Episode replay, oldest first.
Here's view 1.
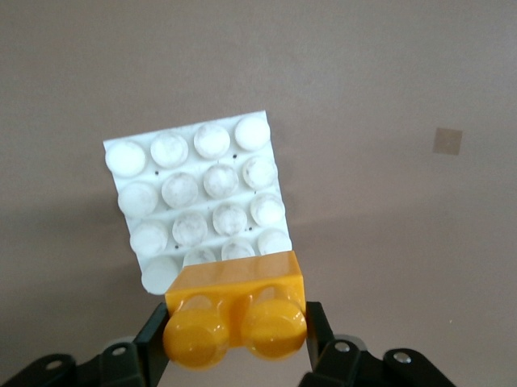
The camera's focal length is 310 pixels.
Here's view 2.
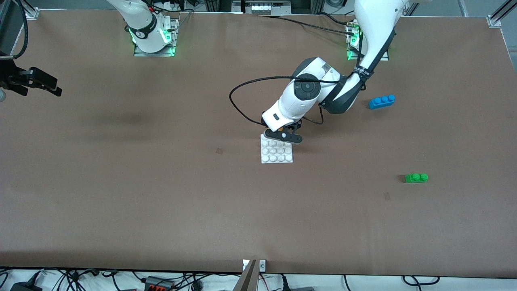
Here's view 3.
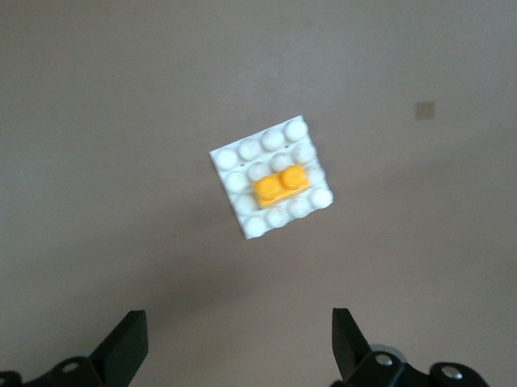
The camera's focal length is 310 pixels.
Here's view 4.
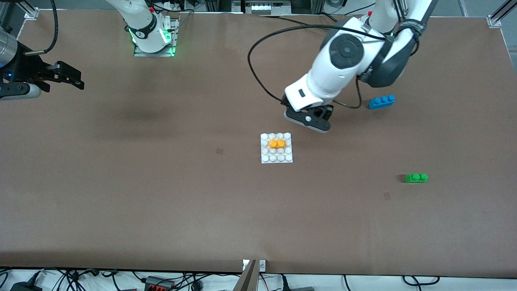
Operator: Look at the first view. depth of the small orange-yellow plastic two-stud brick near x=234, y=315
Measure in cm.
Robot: The small orange-yellow plastic two-stud brick near x=234, y=315 has a depth from the camera of 13.8 centimetres.
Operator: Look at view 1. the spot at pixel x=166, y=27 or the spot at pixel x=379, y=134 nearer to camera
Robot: Measured from the camera, the closer of the spot at pixel x=166, y=27 and the spot at pixel x=379, y=134 is the spot at pixel x=166, y=27.
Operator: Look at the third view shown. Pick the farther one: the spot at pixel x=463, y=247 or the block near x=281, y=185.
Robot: Between the spot at pixel x=463, y=247 and the block near x=281, y=185, the one lying at greater depth is the spot at pixel x=463, y=247.
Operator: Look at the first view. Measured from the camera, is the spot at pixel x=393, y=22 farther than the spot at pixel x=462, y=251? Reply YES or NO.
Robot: NO
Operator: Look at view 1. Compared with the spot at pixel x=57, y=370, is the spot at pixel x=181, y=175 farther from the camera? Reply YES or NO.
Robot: YES
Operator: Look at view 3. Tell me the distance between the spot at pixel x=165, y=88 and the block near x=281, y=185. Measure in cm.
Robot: The segment joining the spot at pixel x=165, y=88 and the block near x=281, y=185 has a length of 18.8 centimetres.
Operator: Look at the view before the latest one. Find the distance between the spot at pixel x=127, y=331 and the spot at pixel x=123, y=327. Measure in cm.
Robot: The distance separating the spot at pixel x=127, y=331 and the spot at pixel x=123, y=327 is roughly 0.4 centimetres.
